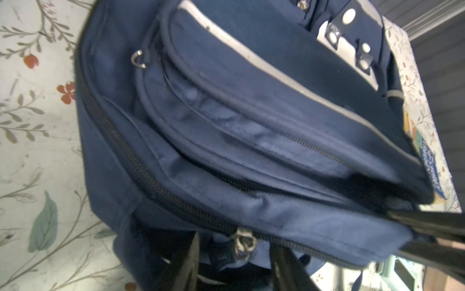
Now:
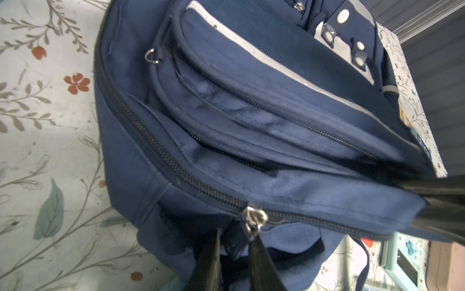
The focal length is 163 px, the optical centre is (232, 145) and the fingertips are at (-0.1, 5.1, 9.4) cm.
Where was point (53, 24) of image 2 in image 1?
[46, 30]
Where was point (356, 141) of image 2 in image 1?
[349, 159]
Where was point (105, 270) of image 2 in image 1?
[100, 281]
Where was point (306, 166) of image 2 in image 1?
[289, 190]
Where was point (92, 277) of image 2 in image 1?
[86, 288]
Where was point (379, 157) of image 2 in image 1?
[373, 176]
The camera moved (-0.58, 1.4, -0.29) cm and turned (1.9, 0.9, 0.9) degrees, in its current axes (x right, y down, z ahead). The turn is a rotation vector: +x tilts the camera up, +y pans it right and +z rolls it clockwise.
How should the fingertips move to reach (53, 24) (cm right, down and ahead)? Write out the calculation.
In image 1: (46, 30)
Lens distortion: small
Corrected for the turn = (46, 30) rotated by (-1.9, -0.9, -0.9) degrees = (43, 39)
Disparity in y = 39 - 24 = 15 px
Pixels from centre = 39 - 145 = -106 px
Depth = (focal length · move down - pixels from centre · move ahead) / disparity = (163 · 1.4 - (-106) · (-0.29)) / 15 = (228.2 - 30.74) / 15 = 197.46 / 15 = 13.2 cm
Right of the camera ≈ -14.5 cm
Down from the camera ≈ -9.2 cm
Offset = (right, down, depth) - fingertips = (-14.5, -9.2, 13.2) - (-0.1, 5.1, 9.4) = (-14.4, -14.3, 3.8) cm
If I closed now, would that point be between the fingertips? no
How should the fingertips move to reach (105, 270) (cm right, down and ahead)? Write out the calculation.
In image 1: (100, 281)
Lens distortion: small
Corrected for the turn = (100, 281) rotated by (-1.9, -0.9, -0.9) degrees = (94, 295)
Disparity in y = 295 - 270 = 25 px
Pixels from centre = 295 - 145 = 150 px
Depth = (focal length · move down - pixels from centre · move ahead) / disparity = (163 · 1.4 - 150 · (-0.29)) / 25 = (228.2 - (-43.5)) / 25 = 271.7 / 25 = 10.9 cm
Right of the camera ≈ -8.5 cm
Down from the camera ≈ 7.9 cm
Offset = (right, down, depth) - fingertips = (-8.5, 7.9, 10.9) - (-0.1, 5.1, 9.4) = (-8.4, 2.8, 1.5) cm
If I closed now, would that point be between the fingertips? no
